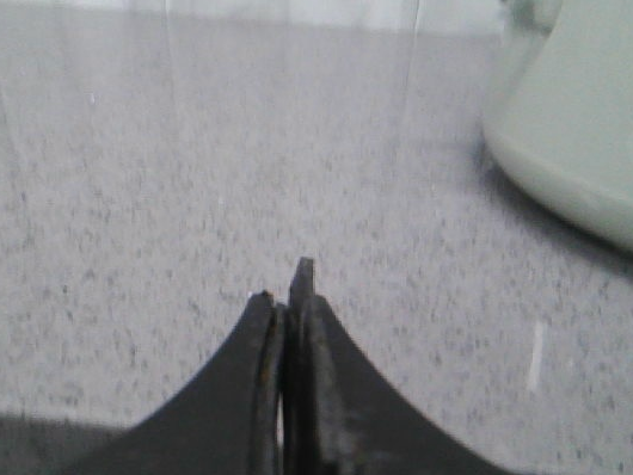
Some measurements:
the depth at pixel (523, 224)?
315mm
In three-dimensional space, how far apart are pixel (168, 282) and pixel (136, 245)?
35mm
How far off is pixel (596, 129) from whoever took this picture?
261mm
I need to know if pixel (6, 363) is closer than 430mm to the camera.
yes
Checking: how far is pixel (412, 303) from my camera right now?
250mm
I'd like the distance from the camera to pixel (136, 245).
274mm
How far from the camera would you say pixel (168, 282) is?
251mm
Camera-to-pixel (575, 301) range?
259mm
